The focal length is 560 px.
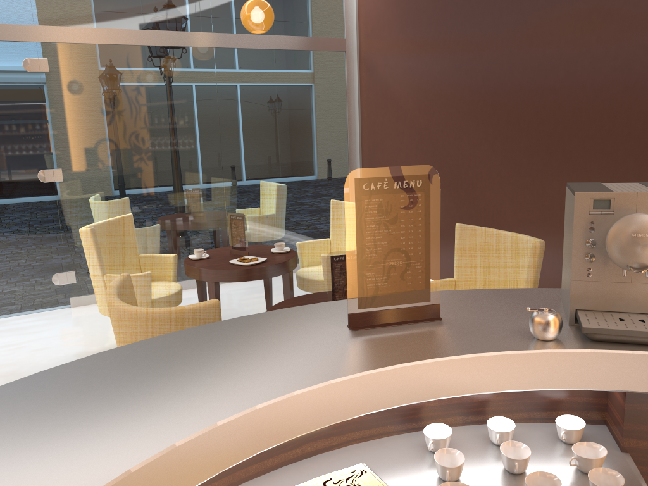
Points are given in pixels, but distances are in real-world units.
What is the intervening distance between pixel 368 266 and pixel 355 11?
18.3 ft

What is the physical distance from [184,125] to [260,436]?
16.8ft

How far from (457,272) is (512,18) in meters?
2.12

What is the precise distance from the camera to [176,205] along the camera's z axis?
585 cm

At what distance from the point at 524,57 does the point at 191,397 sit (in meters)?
3.91

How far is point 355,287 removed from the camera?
4.77 feet

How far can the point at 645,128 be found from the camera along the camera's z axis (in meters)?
3.20

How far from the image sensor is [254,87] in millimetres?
6024

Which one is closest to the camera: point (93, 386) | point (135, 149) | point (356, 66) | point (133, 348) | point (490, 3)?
point (93, 386)

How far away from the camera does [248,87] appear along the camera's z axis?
6.00 meters

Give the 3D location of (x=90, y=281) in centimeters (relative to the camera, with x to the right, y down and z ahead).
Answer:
(-232, 38, 559)

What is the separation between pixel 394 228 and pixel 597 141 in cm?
271

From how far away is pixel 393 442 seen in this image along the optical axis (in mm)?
1437

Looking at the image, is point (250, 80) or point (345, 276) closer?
point (345, 276)

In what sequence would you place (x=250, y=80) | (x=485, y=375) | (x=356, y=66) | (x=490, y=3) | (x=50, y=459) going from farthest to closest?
(x=356, y=66), (x=250, y=80), (x=490, y=3), (x=485, y=375), (x=50, y=459)

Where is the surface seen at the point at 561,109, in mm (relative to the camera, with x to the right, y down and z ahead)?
(1637, -918, 3866)

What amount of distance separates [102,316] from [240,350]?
434 centimetres

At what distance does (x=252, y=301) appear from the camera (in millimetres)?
5511

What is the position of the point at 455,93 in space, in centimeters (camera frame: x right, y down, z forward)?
(117, -133, 500)

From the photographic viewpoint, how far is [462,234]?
3464mm

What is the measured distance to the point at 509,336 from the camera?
4.50 feet

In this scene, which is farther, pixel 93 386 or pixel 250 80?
pixel 250 80
